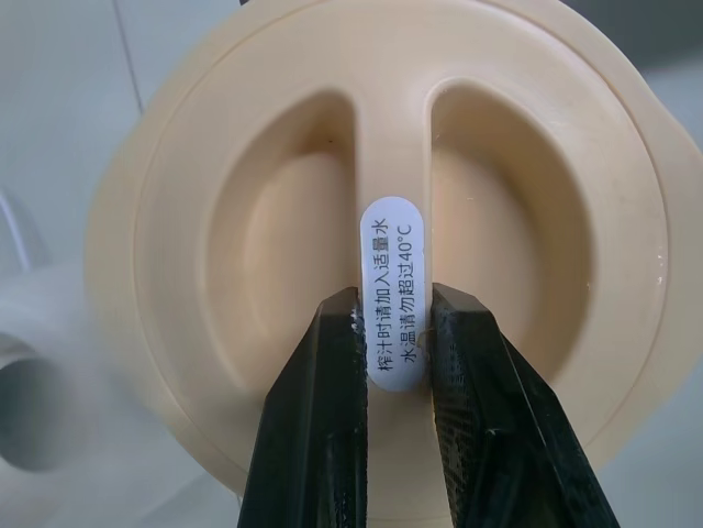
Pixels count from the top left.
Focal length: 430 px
Report the longest visible dimension of the small white label near (393, 290).
1.6 in
what is distance of the small white label near (393, 290) to the camera
3.5 in
Am I right that the small white label near (393, 290) is wider than 1 in?
No
